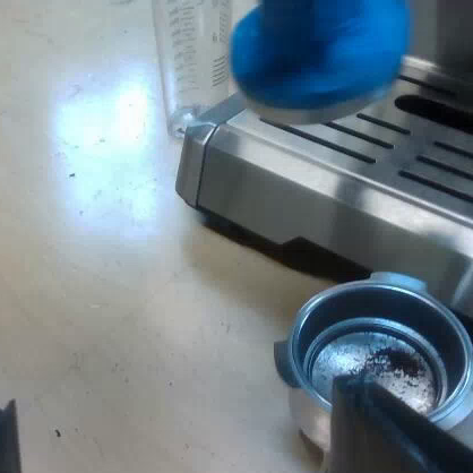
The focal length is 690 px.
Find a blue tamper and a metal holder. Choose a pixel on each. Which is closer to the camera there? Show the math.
Blue tamper: at (320, 51), depth ≈ 18.4 cm
Metal holder: at (383, 357), depth ≈ 25.0 cm
Depths: 18.4 < 25.0
Closer to the camera: blue tamper
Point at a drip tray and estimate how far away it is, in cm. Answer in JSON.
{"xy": [383, 147], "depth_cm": 33.1}
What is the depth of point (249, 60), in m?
0.20
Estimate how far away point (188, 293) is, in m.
0.35
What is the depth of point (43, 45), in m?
0.57
